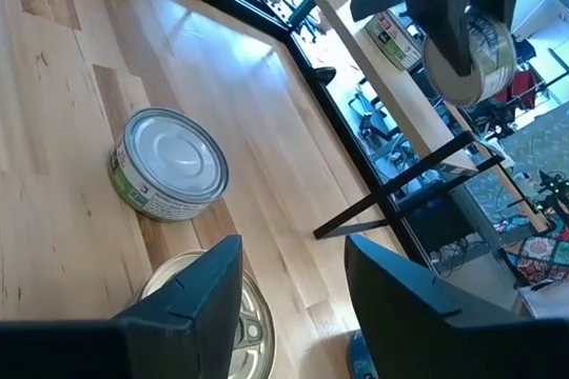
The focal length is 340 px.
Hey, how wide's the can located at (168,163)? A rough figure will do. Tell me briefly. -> 82 mm, roughly.
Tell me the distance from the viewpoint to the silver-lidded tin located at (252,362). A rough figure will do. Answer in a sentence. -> The camera is 188 mm from the silver-lidded tin located at (252,362).
